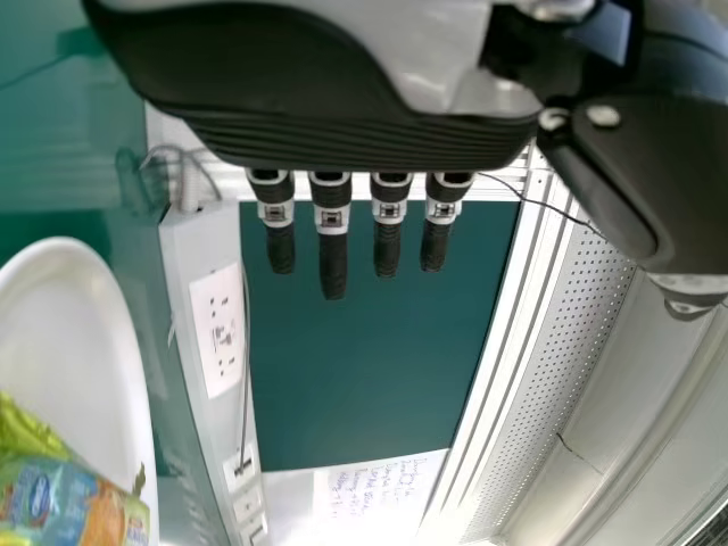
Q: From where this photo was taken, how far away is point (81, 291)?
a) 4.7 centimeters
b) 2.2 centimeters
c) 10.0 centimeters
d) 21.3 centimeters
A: d) 21.3 centimeters
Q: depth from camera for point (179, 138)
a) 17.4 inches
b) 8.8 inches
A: a) 17.4 inches
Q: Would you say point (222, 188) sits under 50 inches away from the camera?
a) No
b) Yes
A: b) Yes
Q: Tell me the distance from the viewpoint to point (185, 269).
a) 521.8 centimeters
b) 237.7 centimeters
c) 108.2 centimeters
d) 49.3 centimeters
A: d) 49.3 centimeters
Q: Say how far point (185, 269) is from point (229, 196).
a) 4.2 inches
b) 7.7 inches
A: a) 4.2 inches
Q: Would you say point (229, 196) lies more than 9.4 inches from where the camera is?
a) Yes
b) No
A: a) Yes
